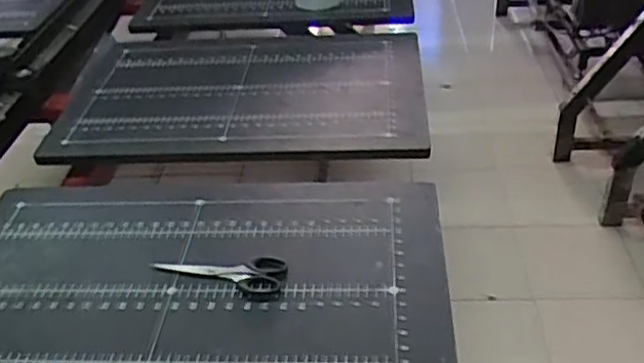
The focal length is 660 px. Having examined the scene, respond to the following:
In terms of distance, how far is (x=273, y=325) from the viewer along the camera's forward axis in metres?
0.720

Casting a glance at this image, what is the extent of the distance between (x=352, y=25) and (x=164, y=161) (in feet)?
1.970

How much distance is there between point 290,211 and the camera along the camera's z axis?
0.856 m

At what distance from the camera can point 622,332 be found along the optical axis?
1.799 metres

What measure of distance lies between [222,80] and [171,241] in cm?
45.6

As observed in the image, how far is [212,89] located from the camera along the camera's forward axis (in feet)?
3.861

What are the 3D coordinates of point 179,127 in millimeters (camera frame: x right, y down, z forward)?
(-231, -88, 1069)

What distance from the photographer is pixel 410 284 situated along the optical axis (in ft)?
2.428

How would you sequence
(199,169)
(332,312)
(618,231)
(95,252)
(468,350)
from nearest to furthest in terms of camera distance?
1. (332,312)
2. (95,252)
3. (199,169)
4. (468,350)
5. (618,231)

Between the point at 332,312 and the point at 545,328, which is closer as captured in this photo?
the point at 332,312

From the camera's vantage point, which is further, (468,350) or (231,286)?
(468,350)

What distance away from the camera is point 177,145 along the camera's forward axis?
102.7 centimetres

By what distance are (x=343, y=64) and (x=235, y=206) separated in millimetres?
452

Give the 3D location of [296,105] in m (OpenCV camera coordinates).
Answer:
(-0.042, -0.128, 1.104)

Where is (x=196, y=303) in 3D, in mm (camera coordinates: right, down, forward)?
(-141, 136, 736)

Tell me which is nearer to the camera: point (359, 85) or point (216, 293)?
point (216, 293)

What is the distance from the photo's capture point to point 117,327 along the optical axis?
73.2 cm

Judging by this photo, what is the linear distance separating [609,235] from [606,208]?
0.393 feet

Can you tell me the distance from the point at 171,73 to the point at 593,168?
161.4 cm

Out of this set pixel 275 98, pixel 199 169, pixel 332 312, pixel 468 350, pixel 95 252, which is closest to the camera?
pixel 332 312

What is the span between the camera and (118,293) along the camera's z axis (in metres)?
0.751

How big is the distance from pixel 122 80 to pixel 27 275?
20.79 inches

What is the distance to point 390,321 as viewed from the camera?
0.705 meters
